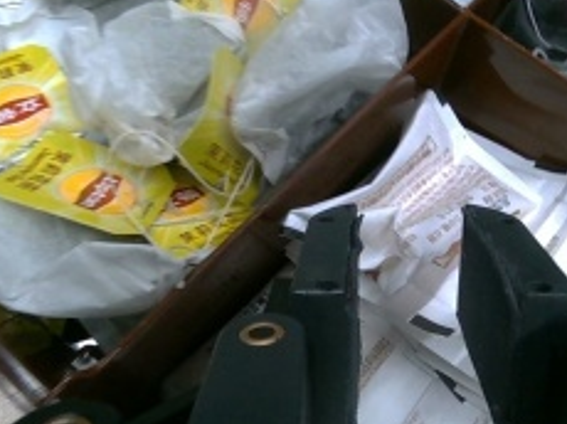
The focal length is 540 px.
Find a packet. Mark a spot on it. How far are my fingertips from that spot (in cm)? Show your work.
Where the fingertips would meet: at (403, 255), depth ~ 11.4 cm
Packet: at (67, 181), depth ~ 11.7 cm
Forward = object depth - fingertip depth = 11.7 - 11.4 = 0.3 cm
Right of the fingertips ~ -7.3 cm
Down from the fingertips ~ -1.6 cm
Total distance = sqrt(forward**2 + right**2 + down**2) = sqrt(0.3**2 + (-7.3)**2 + (-1.6)**2) = 7.5 cm
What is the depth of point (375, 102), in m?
0.128
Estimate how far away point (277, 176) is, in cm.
13.3
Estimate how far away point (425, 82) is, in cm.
14.5
